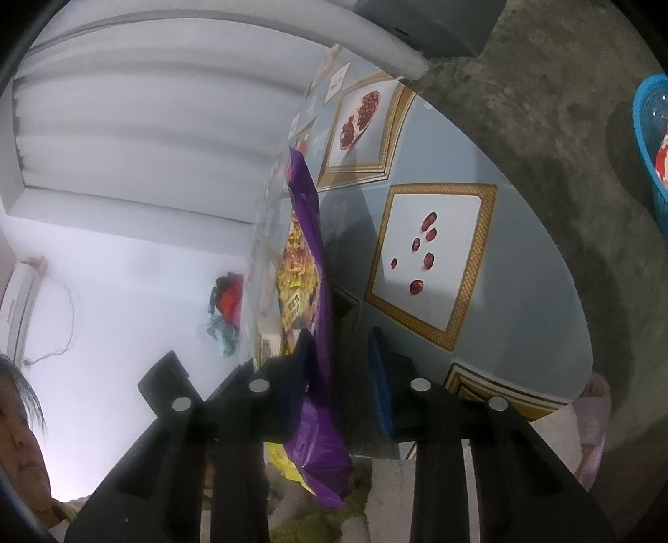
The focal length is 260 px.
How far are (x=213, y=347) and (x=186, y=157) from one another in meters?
1.143

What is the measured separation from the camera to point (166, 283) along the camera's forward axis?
128.2 cm

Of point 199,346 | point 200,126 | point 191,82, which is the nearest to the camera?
point 191,82

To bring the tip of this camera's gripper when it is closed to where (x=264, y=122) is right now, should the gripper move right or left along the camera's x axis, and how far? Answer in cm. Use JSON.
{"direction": "left", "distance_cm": 35.6}

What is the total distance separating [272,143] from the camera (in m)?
1.128

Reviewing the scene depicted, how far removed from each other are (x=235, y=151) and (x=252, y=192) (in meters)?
0.272

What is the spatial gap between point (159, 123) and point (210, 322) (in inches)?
44.59

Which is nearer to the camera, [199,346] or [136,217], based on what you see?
[136,217]

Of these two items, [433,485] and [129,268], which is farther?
[129,268]

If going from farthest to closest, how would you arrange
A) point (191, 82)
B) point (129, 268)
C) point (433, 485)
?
point (129, 268) > point (191, 82) > point (433, 485)

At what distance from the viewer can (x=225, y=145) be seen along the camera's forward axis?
42.27 inches

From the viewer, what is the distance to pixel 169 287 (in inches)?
51.02

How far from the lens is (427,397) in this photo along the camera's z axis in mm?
74

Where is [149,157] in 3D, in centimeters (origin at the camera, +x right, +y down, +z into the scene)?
(-101.0, -63.6, 97.5)

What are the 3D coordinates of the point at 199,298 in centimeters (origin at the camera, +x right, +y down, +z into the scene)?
(-85.3, 13.2, 139.8)

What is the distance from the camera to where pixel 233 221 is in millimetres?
1459

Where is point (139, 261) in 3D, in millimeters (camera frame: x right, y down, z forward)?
(-1170, -93, 1166)

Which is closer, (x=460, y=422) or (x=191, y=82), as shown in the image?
(x=460, y=422)

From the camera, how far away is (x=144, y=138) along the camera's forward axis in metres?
0.883

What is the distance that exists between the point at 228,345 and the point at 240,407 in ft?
4.737

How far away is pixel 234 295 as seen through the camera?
132.5cm

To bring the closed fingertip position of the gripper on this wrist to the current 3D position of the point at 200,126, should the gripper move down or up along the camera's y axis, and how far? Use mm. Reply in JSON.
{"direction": "up", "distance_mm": 764}

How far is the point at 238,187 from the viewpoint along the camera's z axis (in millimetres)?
1288

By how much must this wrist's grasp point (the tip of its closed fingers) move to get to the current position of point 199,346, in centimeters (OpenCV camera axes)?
(-89.0, 40.2, 129.4)

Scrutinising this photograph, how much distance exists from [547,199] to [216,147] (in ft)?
4.450

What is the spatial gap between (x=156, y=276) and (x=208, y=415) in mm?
1577

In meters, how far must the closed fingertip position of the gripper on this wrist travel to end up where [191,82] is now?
1.277
